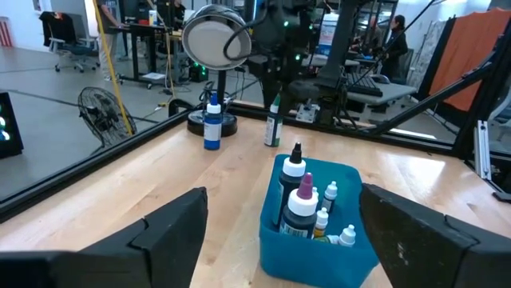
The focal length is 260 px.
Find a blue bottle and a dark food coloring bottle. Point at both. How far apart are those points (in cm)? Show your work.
Blue bottle: pixel (213, 110), depth: about 53.0 cm
Dark food coloring bottle: pixel (299, 214), depth: about 27.6 cm
Offset across the image: about 19.8 cm
Depth offset = 53.0 - 27.6 = 25.4 cm
Total distance = sqrt(offset across the image^2 + depth offset^2) = sqrt(19.8^2 + 25.4^2) = 32.2 cm
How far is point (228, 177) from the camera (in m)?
0.48
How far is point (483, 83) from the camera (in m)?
0.62
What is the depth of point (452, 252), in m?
0.06
